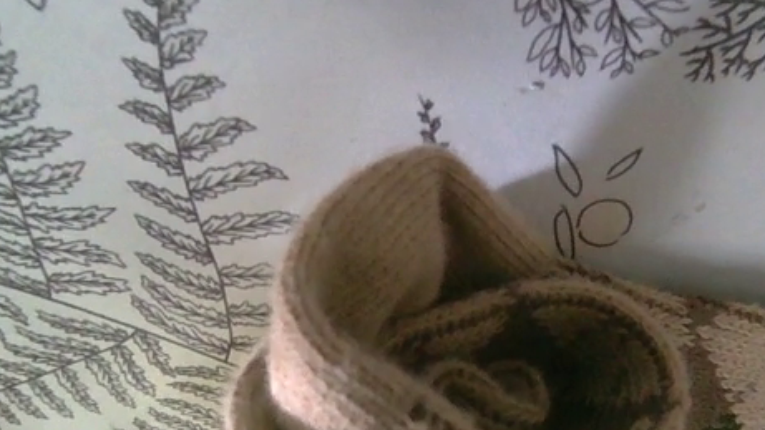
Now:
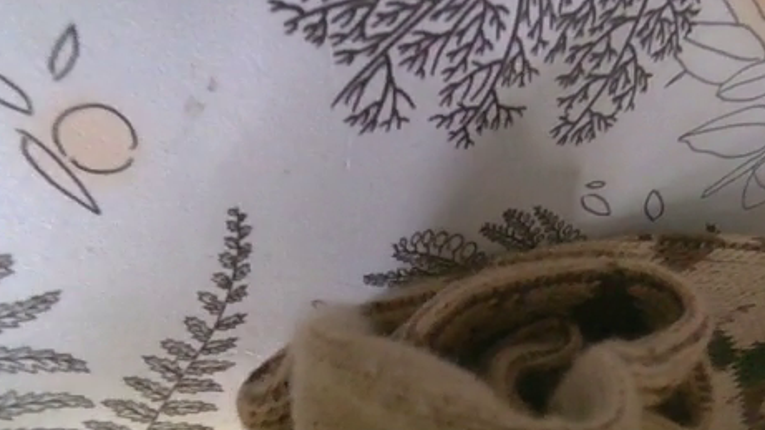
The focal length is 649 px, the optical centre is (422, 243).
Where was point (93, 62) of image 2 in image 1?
[636, 174]
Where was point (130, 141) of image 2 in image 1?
[624, 229]
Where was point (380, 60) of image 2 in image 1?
out of view
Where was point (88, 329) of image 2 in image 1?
hidden
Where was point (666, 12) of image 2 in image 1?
out of view
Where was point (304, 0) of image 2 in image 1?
out of view
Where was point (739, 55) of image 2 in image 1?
out of view
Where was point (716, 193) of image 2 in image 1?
out of view
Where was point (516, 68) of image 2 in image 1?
out of view
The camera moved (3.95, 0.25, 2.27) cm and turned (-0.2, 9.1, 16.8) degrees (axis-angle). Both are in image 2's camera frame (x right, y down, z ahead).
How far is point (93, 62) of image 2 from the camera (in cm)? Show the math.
Same point in image 1: (636, 174)
Lens distortion: small
Without the rotation = (636, 174) rotated by (0.2, -9.1, -16.8) degrees = (500, 132)
Parallax in x = 500 - 93 = 407 px
Pixels from centre = 500 - 422 = 78 px
Depth = (focal length × move right - pixels from centre × move ahead) / parallax = (649 × 3.95 - 78 × 2.27) / 407 = (2563.55 - 177.06) / 407 = 2386.49 / 407 = 5.9 cm
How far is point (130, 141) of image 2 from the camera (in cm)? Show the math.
Same point in image 1: (624, 229)
Lens distortion: small
Without the rotation = (624, 229) rotated by (0.2, -9.1, -16.8) degrees = (504, 186)
Parallax in x = 504 - 130 = 374 px
Pixels from centre = 504 - 422 = 82 px
Depth = (focal length × move right - pixels from centre × move ahead) / parallax = (649 × 3.95 - 82 × 2.27) / 374 = (2563.55 - 186.14) / 374 = 2377.41 / 374 = 6.4 cm
